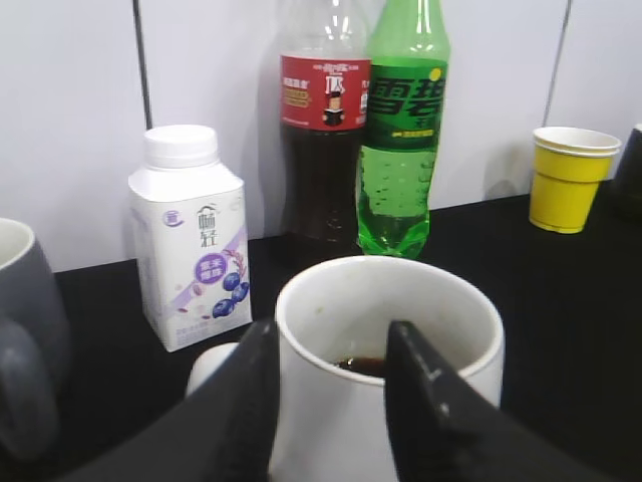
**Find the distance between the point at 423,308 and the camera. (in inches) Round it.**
8

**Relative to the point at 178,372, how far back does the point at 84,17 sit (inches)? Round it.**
2

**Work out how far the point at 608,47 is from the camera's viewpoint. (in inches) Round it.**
21

